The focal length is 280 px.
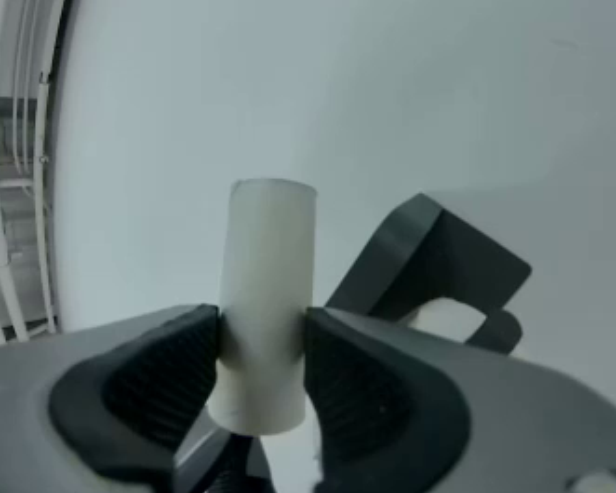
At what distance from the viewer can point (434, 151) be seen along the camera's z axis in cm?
21.7

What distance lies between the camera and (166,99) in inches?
15.52

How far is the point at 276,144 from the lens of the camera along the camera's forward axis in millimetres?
296

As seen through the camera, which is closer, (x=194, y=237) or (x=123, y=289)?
(x=194, y=237)

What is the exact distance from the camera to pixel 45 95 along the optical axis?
0.813 metres

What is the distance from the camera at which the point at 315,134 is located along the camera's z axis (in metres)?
0.269

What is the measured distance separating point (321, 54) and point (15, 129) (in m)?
1.621

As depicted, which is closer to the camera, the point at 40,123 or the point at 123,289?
the point at 123,289

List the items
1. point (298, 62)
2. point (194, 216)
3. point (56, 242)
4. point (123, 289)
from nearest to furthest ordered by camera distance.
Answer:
point (298, 62), point (194, 216), point (123, 289), point (56, 242)

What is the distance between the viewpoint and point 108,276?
739 millimetres

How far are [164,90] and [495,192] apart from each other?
493 millimetres

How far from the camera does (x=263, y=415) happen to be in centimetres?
12.5

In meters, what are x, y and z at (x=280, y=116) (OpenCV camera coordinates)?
(-0.029, -0.142, 0.284)

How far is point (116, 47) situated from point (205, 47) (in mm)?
412

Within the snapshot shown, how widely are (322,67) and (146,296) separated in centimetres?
60.3

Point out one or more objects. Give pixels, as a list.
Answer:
- holder [434, 255]

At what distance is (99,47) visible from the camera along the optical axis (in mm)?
541

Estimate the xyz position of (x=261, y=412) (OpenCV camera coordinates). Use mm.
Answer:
(-19, 76, 125)
